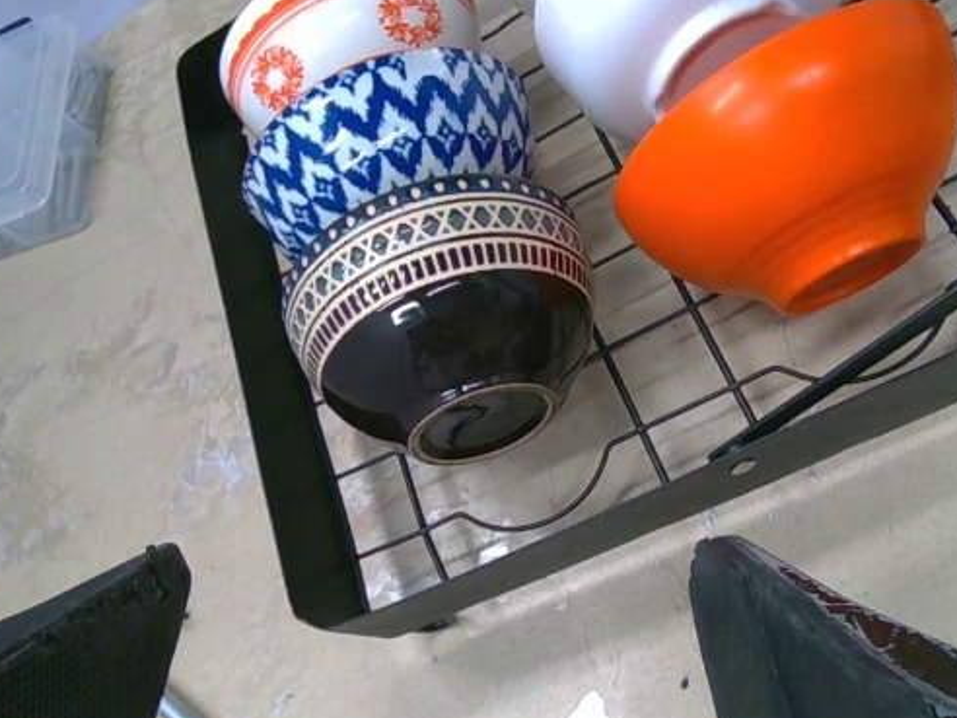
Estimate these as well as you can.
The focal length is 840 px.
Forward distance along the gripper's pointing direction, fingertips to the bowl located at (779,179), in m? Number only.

0.121

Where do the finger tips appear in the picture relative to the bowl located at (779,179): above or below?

below

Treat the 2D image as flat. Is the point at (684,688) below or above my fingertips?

below

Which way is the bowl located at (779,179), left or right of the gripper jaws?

right

